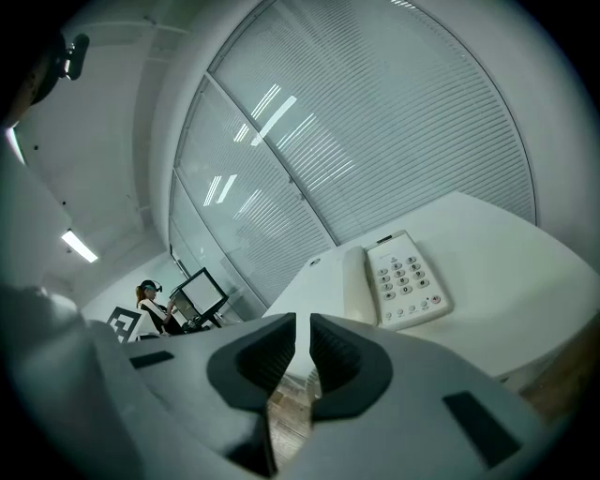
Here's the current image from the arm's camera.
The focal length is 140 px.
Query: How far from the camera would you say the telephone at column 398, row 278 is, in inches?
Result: around 8.7 in
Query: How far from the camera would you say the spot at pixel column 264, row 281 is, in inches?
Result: around 49.8 in
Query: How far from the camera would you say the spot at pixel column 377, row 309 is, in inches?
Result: around 8.1 in
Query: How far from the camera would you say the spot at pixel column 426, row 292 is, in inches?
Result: around 6.6 in
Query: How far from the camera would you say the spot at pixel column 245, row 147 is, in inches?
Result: around 29.4 in
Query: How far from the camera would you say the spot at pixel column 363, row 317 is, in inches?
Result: around 7.7 in
